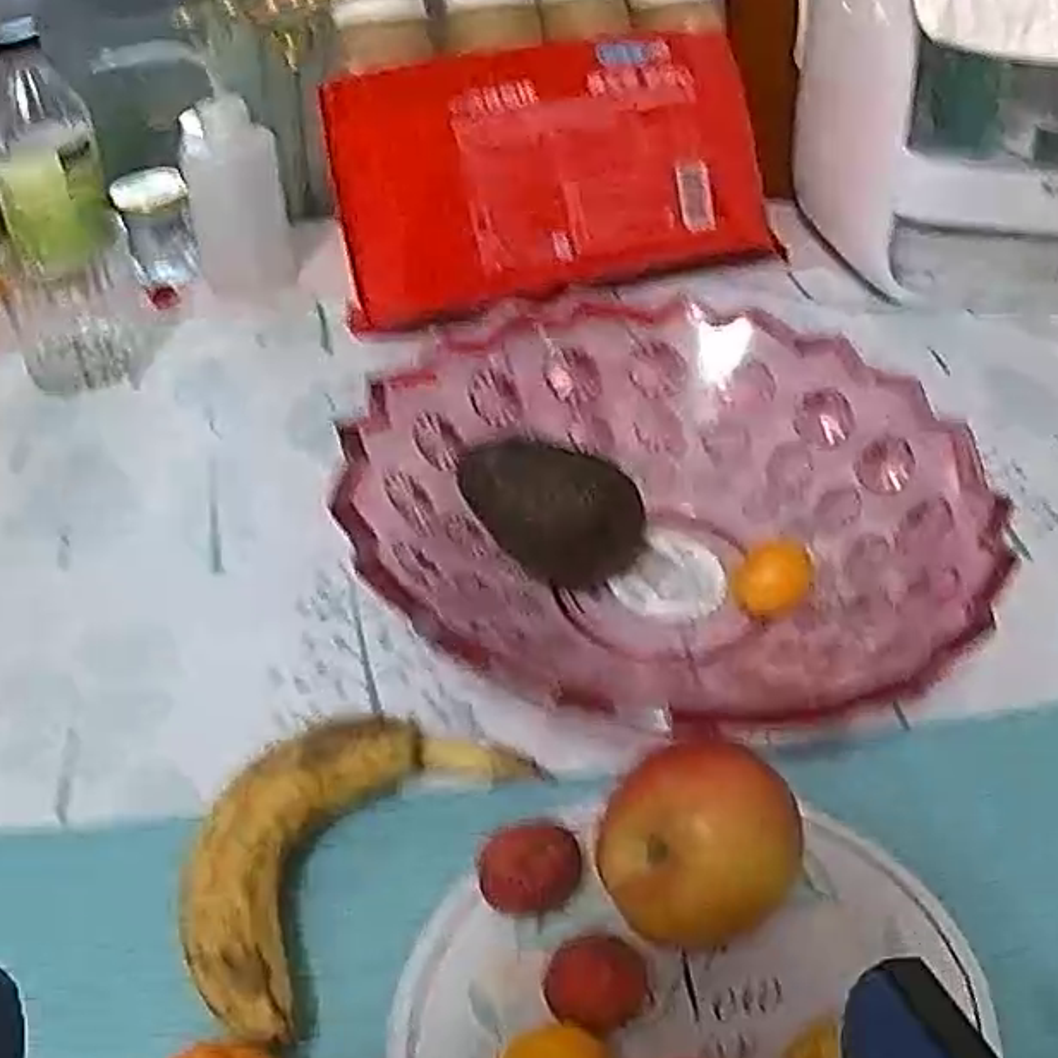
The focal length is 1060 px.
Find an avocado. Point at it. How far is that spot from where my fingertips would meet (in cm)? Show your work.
Where the fingertips would meet: pixel (418, 952), depth ~ 13.1 cm
Avocado: pixel (564, 510), depth ~ 41.0 cm
Ahead = object depth - fingertip depth = 41.0 - 13.1 = 27.9 cm
Right of the fingertips ~ 5.7 cm
Down from the fingertips ~ -10.0 cm
Distance = sqrt(ahead**2 + right**2 + down**2) = sqrt(27.9**2 + 5.7**2 + (-10.0)**2) = 30.2 cm
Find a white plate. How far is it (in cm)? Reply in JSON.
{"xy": [735, 1005], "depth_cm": 32.4}
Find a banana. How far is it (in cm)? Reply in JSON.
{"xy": [335, 765], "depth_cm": 36.5}
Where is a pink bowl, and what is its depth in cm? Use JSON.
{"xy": [746, 425], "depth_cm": 48.2}
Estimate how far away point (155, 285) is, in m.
0.65
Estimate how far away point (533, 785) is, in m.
0.39
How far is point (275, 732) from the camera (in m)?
0.41
